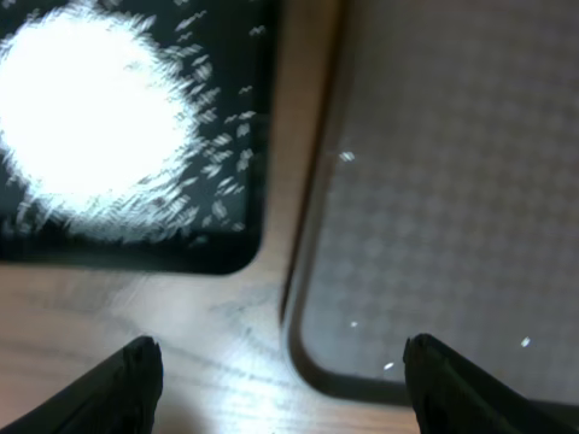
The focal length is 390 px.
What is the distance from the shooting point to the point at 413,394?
0.088 m

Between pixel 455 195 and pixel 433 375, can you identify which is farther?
pixel 455 195

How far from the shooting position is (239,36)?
0.770 feet

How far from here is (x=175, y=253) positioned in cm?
24.4

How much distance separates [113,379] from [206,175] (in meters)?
0.179

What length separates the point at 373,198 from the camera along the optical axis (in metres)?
0.260

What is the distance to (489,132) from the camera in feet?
0.868

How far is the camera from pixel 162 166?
0.238 m

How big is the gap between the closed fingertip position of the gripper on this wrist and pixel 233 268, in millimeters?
142

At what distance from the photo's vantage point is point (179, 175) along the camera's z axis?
0.240 m

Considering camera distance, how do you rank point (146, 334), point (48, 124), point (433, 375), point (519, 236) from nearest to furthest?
1. point (433, 375)
2. point (48, 124)
3. point (146, 334)
4. point (519, 236)

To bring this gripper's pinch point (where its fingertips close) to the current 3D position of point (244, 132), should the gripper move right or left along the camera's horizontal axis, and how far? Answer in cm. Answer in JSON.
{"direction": "left", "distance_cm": 2.5}

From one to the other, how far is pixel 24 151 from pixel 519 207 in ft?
1.056

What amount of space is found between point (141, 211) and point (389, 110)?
6.66 inches

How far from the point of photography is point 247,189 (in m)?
0.247

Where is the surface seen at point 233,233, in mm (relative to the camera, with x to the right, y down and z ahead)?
(-36, 10, 250)

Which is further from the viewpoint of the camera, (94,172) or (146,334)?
(146,334)

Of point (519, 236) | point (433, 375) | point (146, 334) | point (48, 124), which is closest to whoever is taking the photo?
point (433, 375)

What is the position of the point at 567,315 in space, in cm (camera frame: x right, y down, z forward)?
(20.5, 7.3, 29.1)

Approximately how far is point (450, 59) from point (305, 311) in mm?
190

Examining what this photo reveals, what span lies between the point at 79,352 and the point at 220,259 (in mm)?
113

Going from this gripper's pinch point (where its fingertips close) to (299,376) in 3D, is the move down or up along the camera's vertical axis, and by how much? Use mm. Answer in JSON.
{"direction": "down", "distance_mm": 72}

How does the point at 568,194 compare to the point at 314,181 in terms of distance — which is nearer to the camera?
the point at 314,181

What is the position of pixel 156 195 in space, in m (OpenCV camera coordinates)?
(-0.083, -0.013, 0.240)

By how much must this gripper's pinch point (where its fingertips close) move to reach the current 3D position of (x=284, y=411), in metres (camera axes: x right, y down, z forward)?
(-0.001, 0.104, 0.181)

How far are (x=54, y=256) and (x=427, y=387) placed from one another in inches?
8.97

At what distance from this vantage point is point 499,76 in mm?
260
